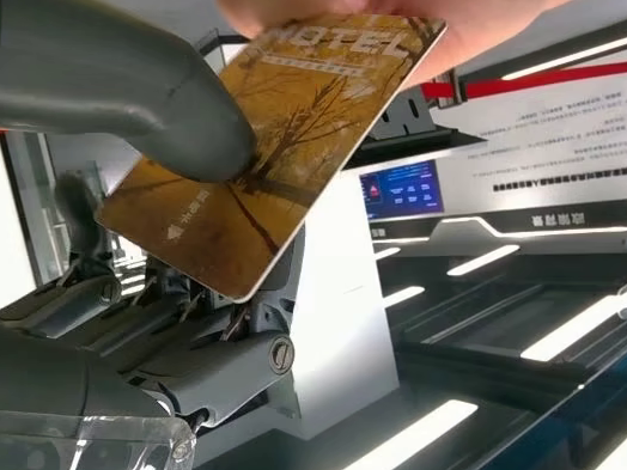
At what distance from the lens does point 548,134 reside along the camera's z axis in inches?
248.00

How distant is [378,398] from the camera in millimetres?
3652

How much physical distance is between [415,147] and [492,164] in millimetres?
5726

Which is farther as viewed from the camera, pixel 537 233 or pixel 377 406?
pixel 537 233

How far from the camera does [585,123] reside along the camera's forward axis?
6.15 meters

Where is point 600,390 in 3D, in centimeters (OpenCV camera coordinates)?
(166.8, 91.7, 323.5)

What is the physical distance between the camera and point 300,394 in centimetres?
329.6

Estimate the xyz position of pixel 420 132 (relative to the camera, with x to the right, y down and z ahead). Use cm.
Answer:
(24.3, -23.8, 123.7)

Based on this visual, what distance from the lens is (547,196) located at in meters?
6.38

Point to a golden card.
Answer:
[279, 153]

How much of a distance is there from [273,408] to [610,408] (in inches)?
80.13

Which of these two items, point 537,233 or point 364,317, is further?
point 537,233

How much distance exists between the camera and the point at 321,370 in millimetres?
3385

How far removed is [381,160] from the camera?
1126mm

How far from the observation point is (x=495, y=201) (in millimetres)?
6590

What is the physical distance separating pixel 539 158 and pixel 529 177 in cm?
23.8

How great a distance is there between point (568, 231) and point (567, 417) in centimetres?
381.4
